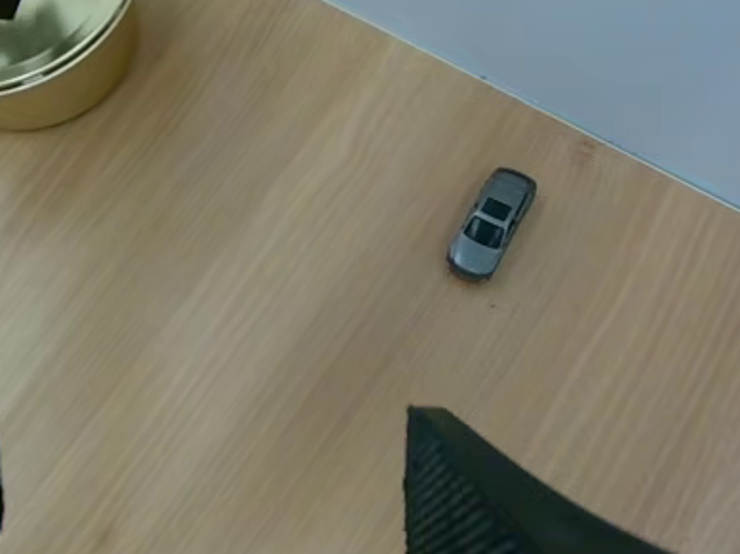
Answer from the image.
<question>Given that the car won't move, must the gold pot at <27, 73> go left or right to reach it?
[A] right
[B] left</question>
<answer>A</answer>
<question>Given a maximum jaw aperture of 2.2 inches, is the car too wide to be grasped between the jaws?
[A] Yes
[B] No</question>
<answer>B</answer>
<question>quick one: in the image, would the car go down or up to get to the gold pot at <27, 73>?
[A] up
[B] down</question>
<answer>A</answer>
